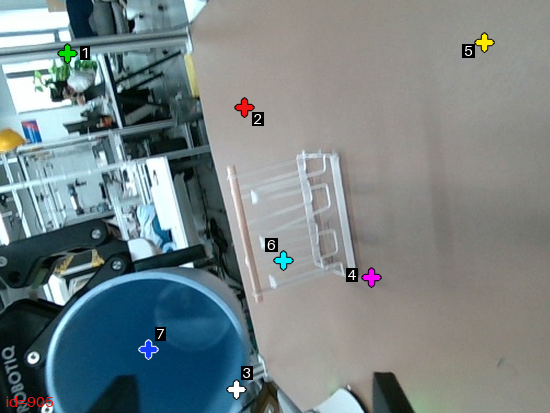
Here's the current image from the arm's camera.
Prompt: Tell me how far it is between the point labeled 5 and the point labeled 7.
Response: 43.8 cm.

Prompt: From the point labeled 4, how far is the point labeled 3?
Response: 58.5 cm.

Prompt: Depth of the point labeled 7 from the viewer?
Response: 19.9 cm.

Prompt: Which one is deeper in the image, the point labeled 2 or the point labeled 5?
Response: The point labeled 2.

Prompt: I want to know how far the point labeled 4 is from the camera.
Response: 72.8 cm.

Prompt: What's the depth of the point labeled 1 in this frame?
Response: 139.9 cm.

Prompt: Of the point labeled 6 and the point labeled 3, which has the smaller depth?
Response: The point labeled 3.

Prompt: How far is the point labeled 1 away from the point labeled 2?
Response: 72.2 cm.

